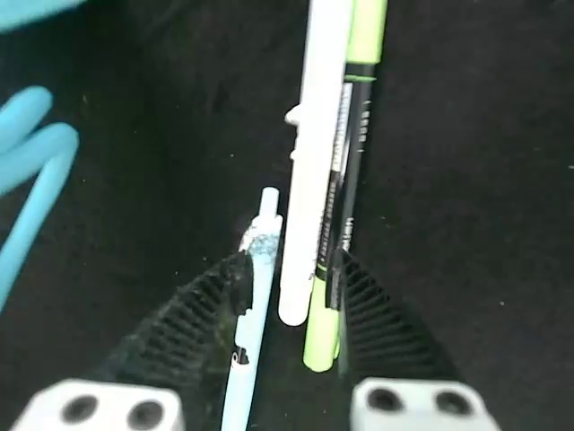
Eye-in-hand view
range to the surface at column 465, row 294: 16cm
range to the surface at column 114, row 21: 13cm
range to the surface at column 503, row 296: 16cm
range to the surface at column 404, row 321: 10cm
